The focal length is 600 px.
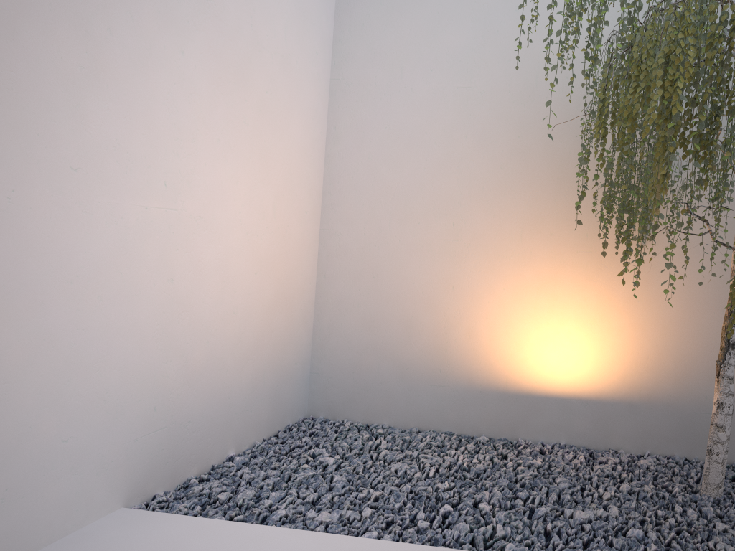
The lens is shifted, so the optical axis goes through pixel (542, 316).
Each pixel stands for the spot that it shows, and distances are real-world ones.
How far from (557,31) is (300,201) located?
1729 mm

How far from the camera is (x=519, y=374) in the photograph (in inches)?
141

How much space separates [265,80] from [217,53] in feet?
1.24

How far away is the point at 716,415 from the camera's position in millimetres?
2931

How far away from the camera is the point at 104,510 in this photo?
2.18 metres

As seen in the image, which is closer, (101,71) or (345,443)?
(101,71)

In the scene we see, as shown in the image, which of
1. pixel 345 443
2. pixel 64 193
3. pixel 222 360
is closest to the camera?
pixel 64 193

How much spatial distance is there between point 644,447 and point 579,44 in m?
2.35

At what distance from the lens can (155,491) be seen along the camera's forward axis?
7.99 feet

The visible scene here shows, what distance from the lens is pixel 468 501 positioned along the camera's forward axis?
2.63 m

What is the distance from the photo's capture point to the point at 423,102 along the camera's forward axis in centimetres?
351

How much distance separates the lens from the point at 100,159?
1994 mm

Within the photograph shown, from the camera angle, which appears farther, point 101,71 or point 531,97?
point 531,97

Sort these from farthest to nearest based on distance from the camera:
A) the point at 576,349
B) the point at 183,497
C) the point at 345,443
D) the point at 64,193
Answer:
the point at 576,349 > the point at 345,443 > the point at 183,497 > the point at 64,193

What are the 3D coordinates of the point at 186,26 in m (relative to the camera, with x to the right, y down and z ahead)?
(-1.37, -1.12, 2.32)

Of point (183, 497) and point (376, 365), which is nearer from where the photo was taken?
point (183, 497)

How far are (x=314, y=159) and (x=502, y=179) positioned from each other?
1083mm

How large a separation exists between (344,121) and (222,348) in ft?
5.05

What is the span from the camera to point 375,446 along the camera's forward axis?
329 cm

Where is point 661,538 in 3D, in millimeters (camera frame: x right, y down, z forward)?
(518, 897, 2437)

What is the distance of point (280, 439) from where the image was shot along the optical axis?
3264 millimetres

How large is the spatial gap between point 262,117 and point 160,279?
100 cm

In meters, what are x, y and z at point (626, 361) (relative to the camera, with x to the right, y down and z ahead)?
(0.53, 0.26, 3.53)
